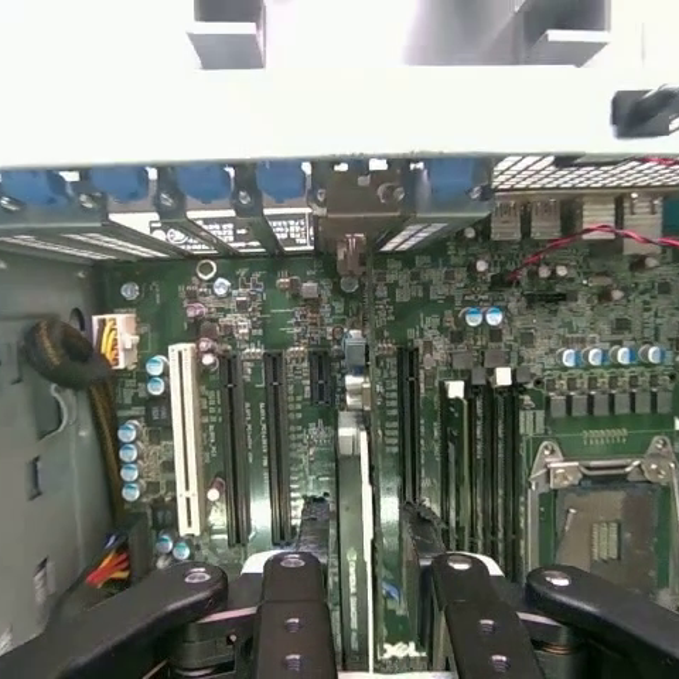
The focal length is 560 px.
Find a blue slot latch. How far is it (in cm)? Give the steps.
Location: (207, 186)
Opposite edges: (178, 183), (229, 183)
Apparent span = 229 − 178 = 51 px
True span ≈ 1.2 cm
Depth = focal length × true span / apparent span = 560 × 1.2 / 51 = 13.2 cm
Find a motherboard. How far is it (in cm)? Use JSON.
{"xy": [596, 306], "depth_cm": 26.2}
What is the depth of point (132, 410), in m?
0.256
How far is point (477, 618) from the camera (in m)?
0.085
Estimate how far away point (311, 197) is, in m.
0.147
